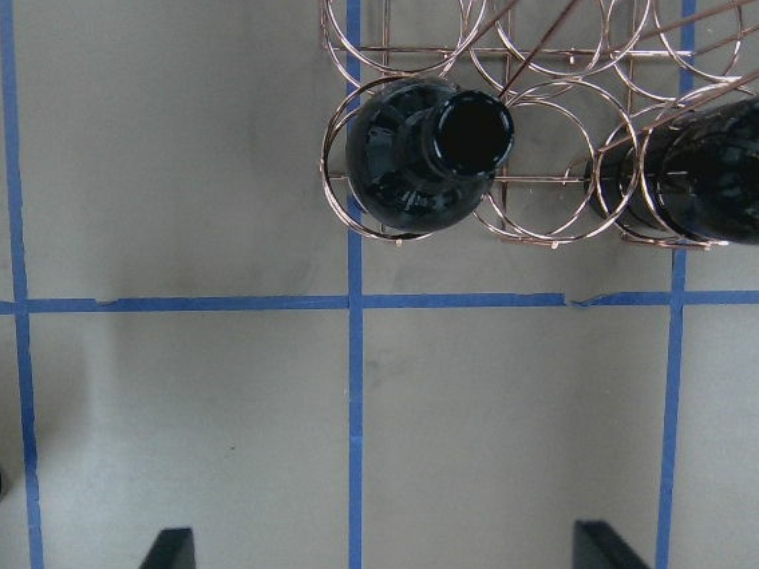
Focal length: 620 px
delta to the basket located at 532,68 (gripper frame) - Right by 13 centimetres, up by 20 centimetres, forward by 29 centimetres.
